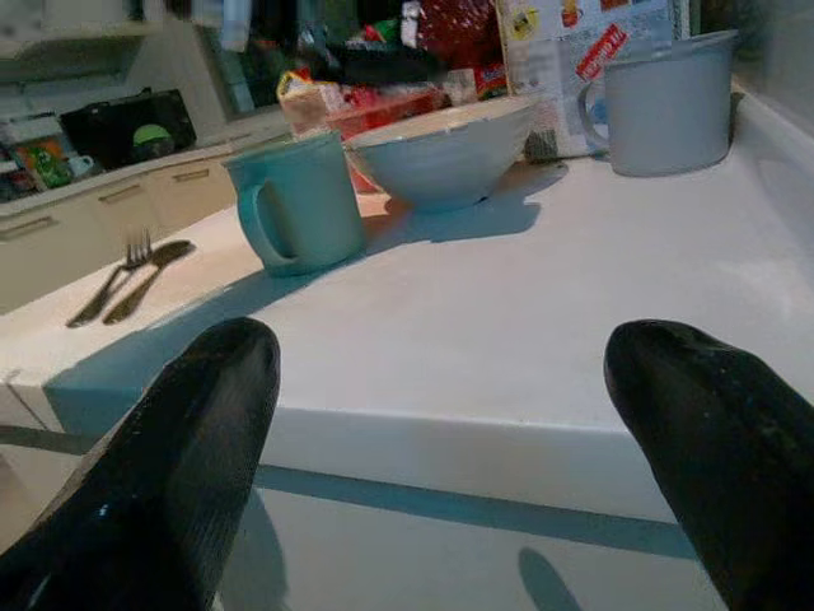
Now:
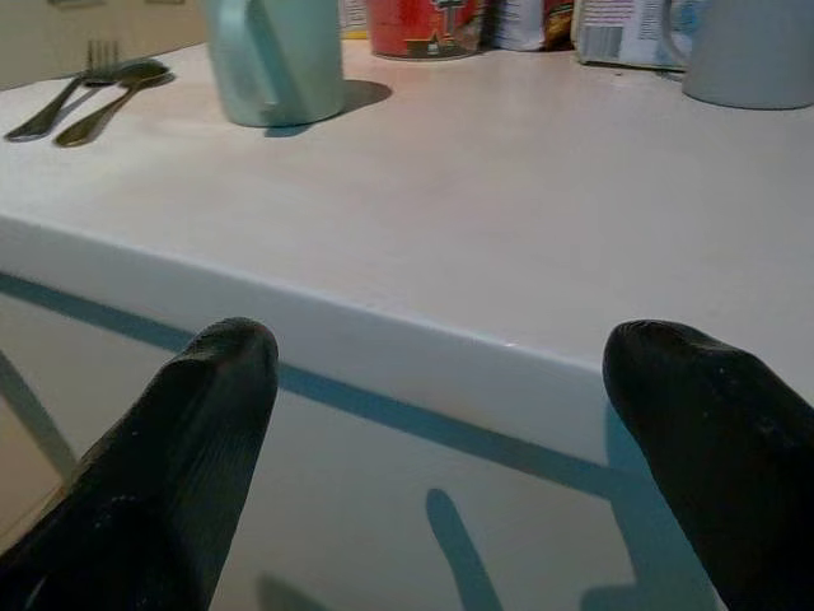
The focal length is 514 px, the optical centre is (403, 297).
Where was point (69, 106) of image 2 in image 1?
[113, 290]
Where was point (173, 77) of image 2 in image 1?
[195, 247]
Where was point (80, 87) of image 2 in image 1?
[121, 272]
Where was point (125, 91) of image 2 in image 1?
[156, 268]
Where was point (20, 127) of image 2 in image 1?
[77, 315]
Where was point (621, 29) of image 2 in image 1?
[553, 131]
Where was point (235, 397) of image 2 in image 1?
on the gripper
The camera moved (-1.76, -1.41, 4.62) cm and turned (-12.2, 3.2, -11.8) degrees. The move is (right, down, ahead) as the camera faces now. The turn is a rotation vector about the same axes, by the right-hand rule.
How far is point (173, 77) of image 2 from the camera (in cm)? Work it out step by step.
Same point in image 1: (195, 247)
Lens distortion: small
Without the rotation = (195, 247) rotated by (12.2, -3.2, 11.8) degrees = (176, 81)
Parallax in y = 81 - 77 = 4 px, too small to triangulate
Depth by eye ~ 43.1 cm
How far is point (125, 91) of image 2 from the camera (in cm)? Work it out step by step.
Same point in image 1: (156, 268)
Lens distortion: small
Without the rotation = (156, 268) rotated by (12.2, -3.2, 11.8) degrees = (131, 95)
Parallax in x = 131 - 125 = 6 px, too small to triangulate
Depth by eye ~ 39.3 cm
